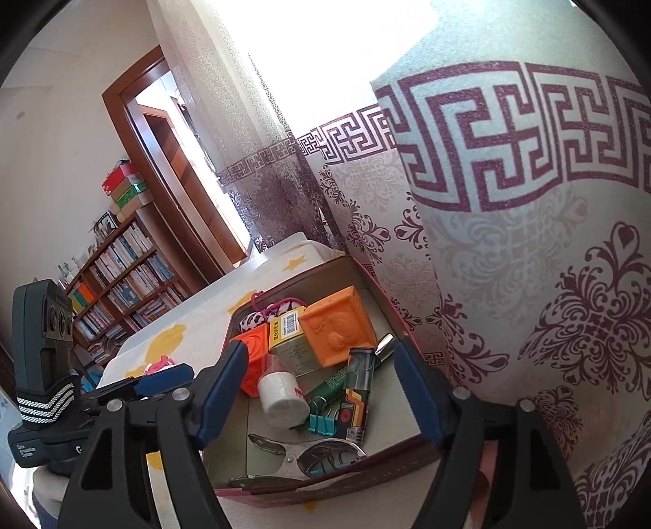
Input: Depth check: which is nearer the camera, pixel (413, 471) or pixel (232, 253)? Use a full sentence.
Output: Comparing how far pixel (413, 471) and pixel (232, 253) are from the camera, the nearer is pixel (413, 471).
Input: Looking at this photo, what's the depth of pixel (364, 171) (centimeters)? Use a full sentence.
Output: From where the picture was taken, pixel (364, 171) is about 24.3 cm away.
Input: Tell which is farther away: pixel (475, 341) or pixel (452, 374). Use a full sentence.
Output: Seen from the camera, of pixel (475, 341) and pixel (452, 374) the further one is pixel (452, 374).
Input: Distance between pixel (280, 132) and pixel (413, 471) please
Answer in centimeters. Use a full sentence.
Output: Measured in 3D, the distance from pixel (280, 132) to pixel (413, 471) is 71.2 cm.
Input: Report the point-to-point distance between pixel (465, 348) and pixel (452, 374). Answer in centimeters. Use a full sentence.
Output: The vector from pixel (465, 348) to pixel (452, 374) has a length of 5.1 cm.
